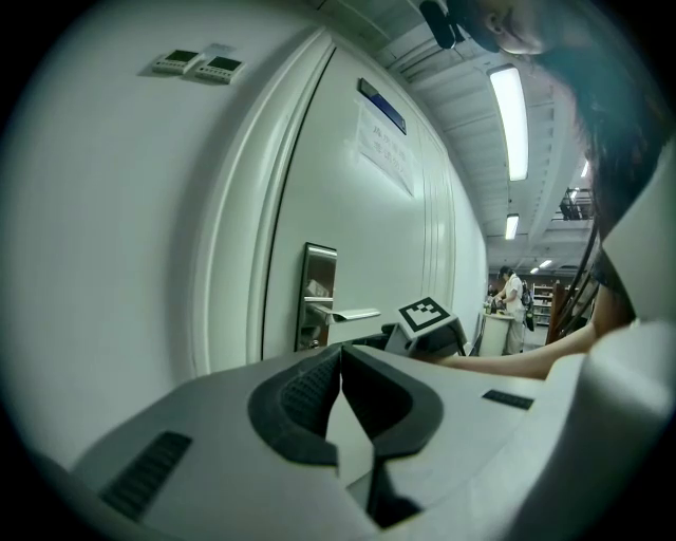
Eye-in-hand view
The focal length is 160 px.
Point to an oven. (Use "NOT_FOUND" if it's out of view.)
NOT_FOUND
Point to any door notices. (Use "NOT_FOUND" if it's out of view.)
column 383, row 144
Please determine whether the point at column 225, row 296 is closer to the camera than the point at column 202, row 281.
nope
